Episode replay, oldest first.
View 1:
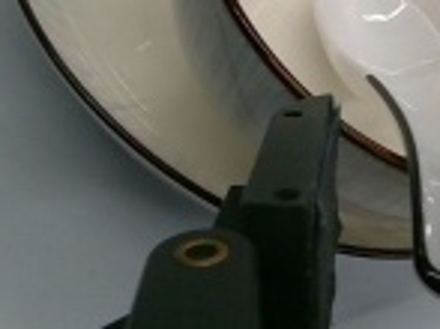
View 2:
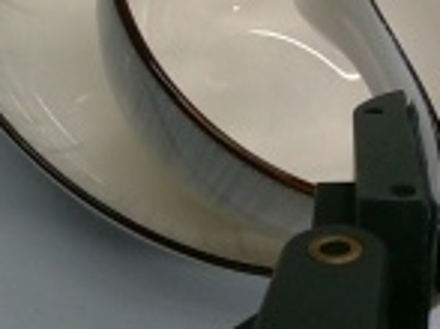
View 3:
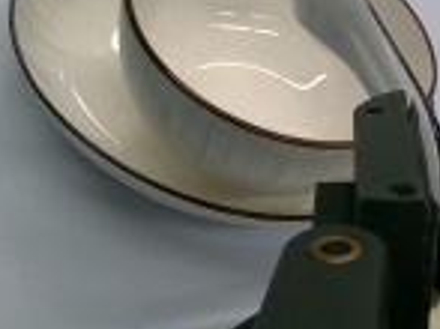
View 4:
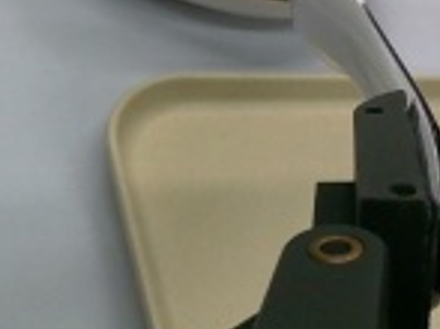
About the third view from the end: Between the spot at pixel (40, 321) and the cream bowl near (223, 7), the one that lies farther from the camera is the cream bowl near (223, 7).
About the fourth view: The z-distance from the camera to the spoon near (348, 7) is 5.4 in.
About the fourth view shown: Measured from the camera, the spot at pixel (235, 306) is 7.8 in away.
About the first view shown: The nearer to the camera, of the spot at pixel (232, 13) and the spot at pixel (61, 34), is the spot at pixel (232, 13).
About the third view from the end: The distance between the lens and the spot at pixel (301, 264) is 2.8 in.
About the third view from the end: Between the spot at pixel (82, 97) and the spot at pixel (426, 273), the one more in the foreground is the spot at pixel (426, 273).
